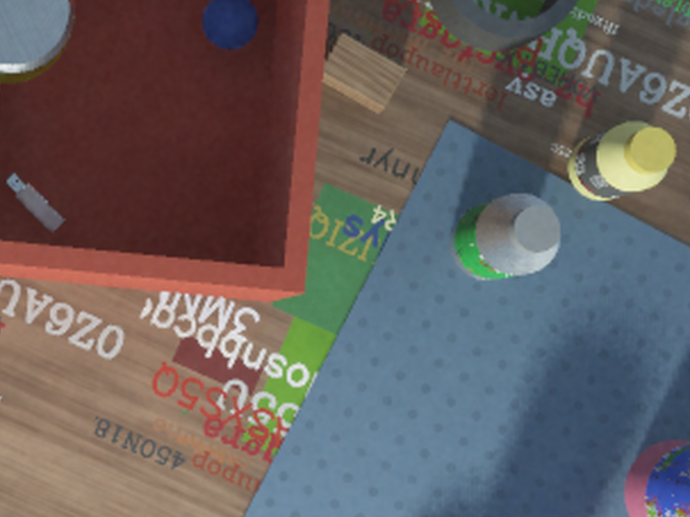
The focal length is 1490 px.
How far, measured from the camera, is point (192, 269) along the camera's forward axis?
0.89 metres

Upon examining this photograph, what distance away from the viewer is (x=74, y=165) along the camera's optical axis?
3.430 ft

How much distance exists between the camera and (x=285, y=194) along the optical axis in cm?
92.3

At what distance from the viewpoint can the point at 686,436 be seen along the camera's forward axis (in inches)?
43.77

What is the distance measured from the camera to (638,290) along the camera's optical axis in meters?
1.11

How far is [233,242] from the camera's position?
1.06 metres

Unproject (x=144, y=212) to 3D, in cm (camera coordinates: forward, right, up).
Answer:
(105.2, -14.3, 3.3)

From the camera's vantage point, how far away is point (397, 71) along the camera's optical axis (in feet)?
3.51

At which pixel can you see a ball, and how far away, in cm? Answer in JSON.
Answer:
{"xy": [231, 21], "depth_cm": 103.2}

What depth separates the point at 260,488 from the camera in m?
1.06

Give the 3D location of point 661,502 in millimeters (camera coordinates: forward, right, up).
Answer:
(1034, 207, -162)
